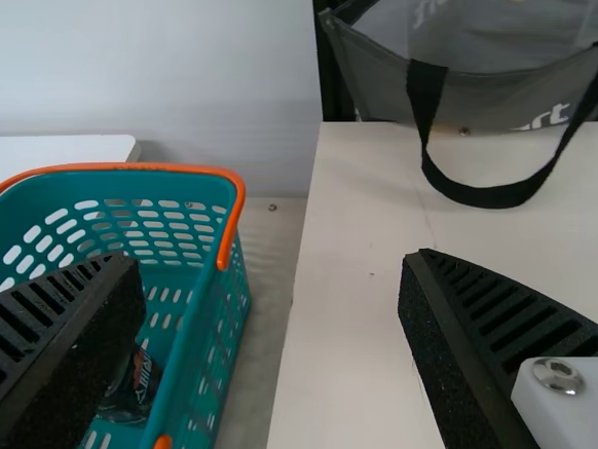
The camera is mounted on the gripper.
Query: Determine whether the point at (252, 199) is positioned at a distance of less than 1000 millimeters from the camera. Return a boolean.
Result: true
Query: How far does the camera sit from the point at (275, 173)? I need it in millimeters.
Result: 826 millimeters
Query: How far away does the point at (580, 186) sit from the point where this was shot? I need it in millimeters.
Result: 398 millimeters
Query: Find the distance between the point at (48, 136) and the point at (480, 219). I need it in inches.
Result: 30.9 inches
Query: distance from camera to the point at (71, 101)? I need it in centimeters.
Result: 74.4 centimeters
